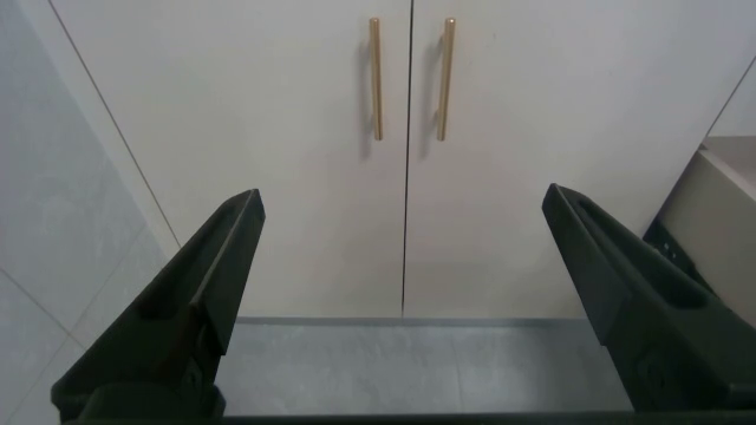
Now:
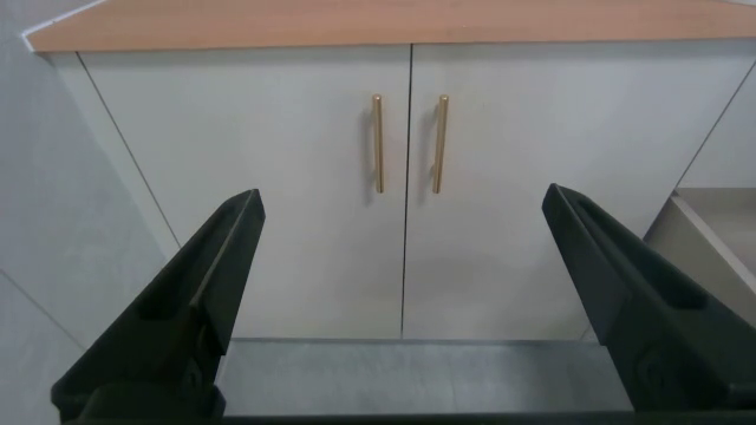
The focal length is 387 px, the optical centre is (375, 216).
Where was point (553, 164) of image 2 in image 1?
[570, 108]
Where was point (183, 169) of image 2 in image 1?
[161, 116]
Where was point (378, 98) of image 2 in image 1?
[375, 22]
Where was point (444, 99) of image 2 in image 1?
[451, 23]
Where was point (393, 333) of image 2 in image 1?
[394, 312]
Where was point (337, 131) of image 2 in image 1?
[330, 67]
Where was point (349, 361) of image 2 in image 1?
[346, 345]
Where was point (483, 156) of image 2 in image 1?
[493, 98]
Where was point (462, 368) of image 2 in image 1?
[467, 352]
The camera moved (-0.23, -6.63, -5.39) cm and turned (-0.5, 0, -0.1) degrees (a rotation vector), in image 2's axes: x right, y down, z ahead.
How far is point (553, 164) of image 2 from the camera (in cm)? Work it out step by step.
Match in image 1: (570, 108)
Lens distortion: small
Corrected for the turn = (570, 108) rotated by (0.5, 0, 0.1) degrees = (571, 105)
Parallax in y = 105 - 164 = -59 px
Pixels from centre = 105 - 216 = -111 px
Depth = (focal length * move down - pixels from centre * move ahead) / parallax = (387 * (-6.63) - (-111) * (-5.39)) / (-59) = (-2565.81 - 598.29) / (-59) = -3164.1 / (-59) = 53.6 cm
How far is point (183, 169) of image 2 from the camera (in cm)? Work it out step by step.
Match in image 1: (161, 116)
Lens distortion: small
Corrected for the turn = (161, 116) rotated by (0.5, 0, 0.1) degrees = (161, 112)
Parallax in y = 112 - 169 = -57 px
Pixels from centre = 112 - 216 = -104 px
Depth = (focal length * move down - pixels from centre * move ahead) / parallax = (387 * (-6.63) - (-104) * (-5.39)) / (-57) = (-2565.81 - 560.56) / (-57) = -3126.37 / (-57) = 54.8 cm
